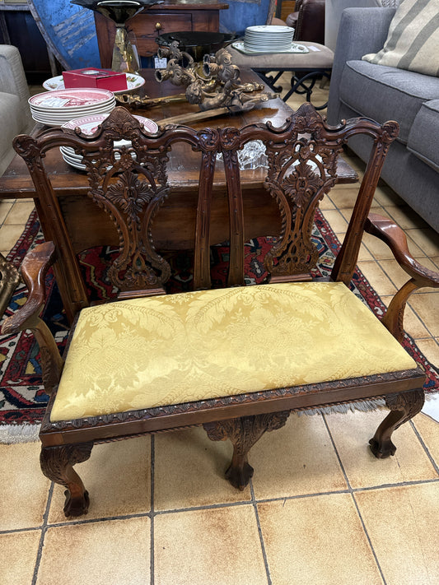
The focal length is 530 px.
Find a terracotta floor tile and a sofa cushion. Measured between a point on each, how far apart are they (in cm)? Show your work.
Terracotta floor tile: pixel (363, 457), depth ≈ 145.7 cm
Sofa cushion: pixel (221, 346), depth ≈ 122.3 cm
Offset in the image plane ≈ 51.6 cm
Depth offset = 145.7 - 122.3 = 23.4 cm
Total distance = sqrt(offset in the image plane^2 + depth offset^2) = sqrt(51.6^2 + 23.4^2) = 56.7 cm
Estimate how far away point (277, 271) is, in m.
1.441
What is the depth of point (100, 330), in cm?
125.5
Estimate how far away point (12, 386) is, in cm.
160.5
